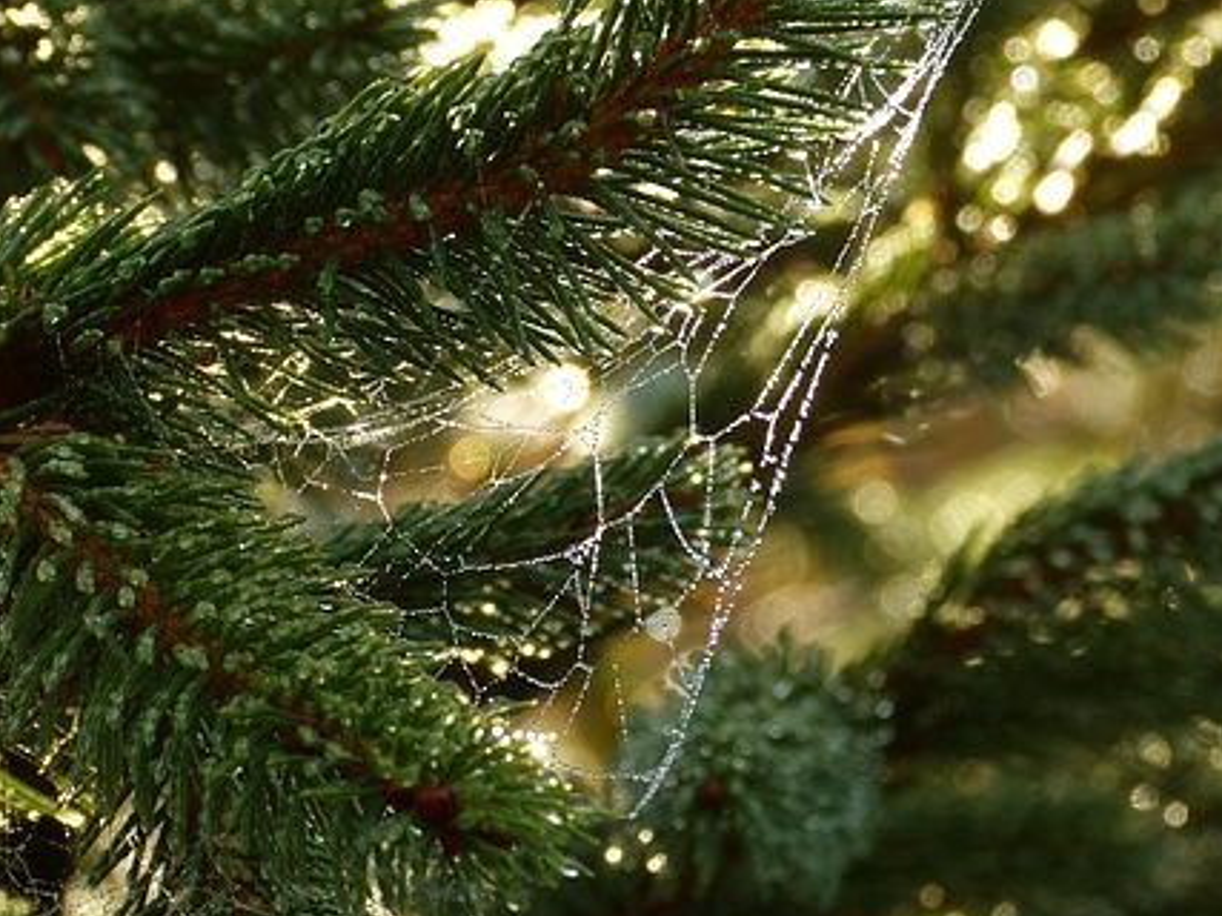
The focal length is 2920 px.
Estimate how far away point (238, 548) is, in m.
0.476
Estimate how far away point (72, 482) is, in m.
0.479
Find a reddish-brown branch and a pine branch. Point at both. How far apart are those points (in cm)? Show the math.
Reddish-brown branch: at (244, 685), depth ≈ 46.0 cm
Pine branch: at (224, 674), depth ≈ 46.3 cm
Gap across the image ≈ 0.4 cm
Depth gap = 46.3 - 46.0 = 0.3 cm
Total distance = sqrt(gap across the image^2 + depth gap^2) = sqrt(0.4^2 + 0.3^2) = 0.5 cm
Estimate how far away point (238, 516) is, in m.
0.479
